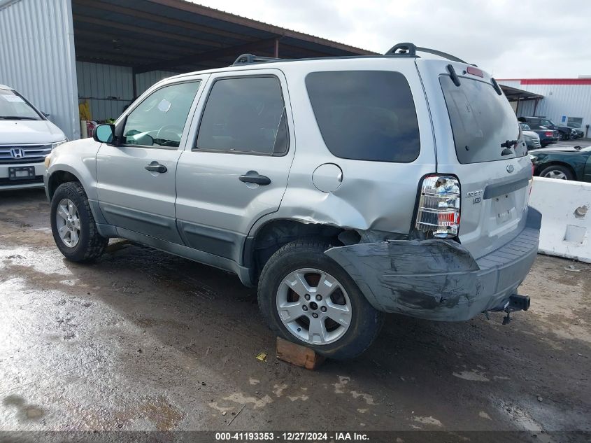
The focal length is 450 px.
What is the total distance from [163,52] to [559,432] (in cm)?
1713

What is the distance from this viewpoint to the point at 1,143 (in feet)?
23.9

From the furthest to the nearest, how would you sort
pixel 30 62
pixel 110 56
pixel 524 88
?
pixel 524 88
pixel 110 56
pixel 30 62

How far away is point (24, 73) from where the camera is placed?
10.9m

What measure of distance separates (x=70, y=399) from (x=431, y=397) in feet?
7.19

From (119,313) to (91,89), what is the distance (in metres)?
18.9

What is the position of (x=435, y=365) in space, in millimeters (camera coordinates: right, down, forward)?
(998, 1028, 3205)

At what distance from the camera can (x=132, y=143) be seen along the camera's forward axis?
13.4ft

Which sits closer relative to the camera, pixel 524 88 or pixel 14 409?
pixel 14 409

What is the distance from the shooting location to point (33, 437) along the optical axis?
2.33 meters

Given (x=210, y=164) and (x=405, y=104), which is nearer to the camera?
(x=405, y=104)

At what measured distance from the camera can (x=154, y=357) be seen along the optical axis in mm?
3115

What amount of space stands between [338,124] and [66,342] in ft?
8.10

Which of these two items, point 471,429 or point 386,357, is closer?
point 471,429

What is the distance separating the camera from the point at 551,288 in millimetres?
4742

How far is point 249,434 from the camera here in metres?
2.43

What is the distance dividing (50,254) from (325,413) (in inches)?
157

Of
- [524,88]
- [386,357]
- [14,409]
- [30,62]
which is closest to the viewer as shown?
[14,409]

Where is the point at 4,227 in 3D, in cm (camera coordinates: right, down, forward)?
(-406, 9, 626)

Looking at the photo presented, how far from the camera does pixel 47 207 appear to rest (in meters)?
7.68

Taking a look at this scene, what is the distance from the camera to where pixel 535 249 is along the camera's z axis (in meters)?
3.15

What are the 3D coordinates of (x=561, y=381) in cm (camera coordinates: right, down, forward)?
(182, 109, 308)

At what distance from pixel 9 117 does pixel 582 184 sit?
929cm
